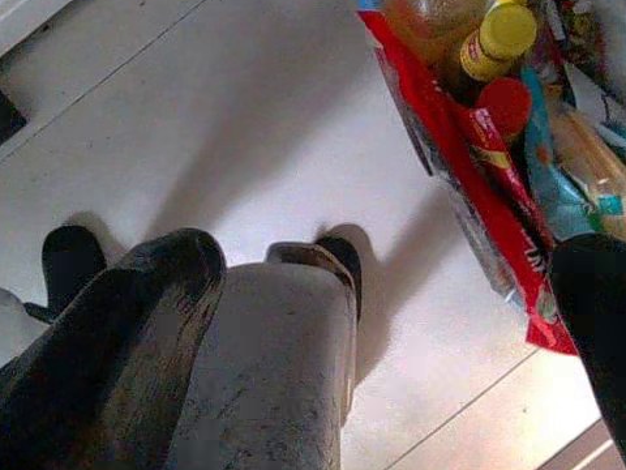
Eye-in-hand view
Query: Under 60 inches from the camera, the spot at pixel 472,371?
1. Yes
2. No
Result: 1.
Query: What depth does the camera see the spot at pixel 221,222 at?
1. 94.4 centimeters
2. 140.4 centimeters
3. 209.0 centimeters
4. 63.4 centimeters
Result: 4.
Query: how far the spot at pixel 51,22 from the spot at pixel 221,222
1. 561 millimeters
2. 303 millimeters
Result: 2.
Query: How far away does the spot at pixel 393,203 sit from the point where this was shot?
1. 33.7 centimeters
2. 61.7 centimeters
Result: 2.
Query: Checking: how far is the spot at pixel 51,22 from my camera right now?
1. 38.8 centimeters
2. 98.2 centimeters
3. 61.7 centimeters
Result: 3.
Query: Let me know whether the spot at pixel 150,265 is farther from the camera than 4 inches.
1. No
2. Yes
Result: 1.
